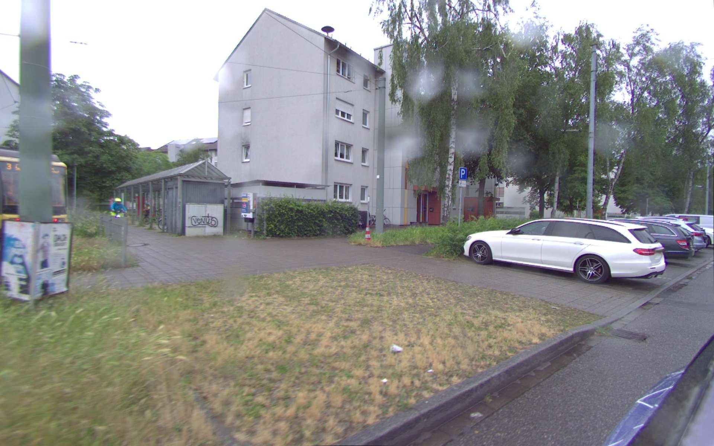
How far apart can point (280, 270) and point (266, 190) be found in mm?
8433

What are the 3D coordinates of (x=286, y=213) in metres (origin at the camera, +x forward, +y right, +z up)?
(15.66, -2.79, 0.22)

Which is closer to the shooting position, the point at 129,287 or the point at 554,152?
the point at 129,287

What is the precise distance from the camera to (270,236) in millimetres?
15302

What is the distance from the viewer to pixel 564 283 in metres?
9.11

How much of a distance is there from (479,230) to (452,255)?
5.07 ft

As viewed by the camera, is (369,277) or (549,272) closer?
(369,277)

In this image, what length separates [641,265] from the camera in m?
8.12

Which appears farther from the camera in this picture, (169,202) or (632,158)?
(632,158)

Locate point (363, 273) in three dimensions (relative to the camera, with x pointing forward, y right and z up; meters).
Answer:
(8.36, 0.26, -1.20)

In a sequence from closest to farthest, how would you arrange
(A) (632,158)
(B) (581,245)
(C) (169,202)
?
(B) (581,245)
(C) (169,202)
(A) (632,158)

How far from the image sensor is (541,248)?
31.8 feet

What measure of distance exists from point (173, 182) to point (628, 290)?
17070 millimetres

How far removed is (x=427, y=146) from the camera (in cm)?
1606

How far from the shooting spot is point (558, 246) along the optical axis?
30.7ft

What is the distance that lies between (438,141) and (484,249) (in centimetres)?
660

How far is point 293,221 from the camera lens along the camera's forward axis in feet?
52.3

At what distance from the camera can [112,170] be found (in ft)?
113

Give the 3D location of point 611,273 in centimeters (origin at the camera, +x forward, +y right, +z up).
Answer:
(850, 597, -121)

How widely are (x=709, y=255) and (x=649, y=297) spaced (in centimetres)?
1195

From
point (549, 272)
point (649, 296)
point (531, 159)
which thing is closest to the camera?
point (649, 296)

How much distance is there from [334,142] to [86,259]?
56.7 ft

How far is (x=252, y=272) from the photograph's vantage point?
26.0 feet
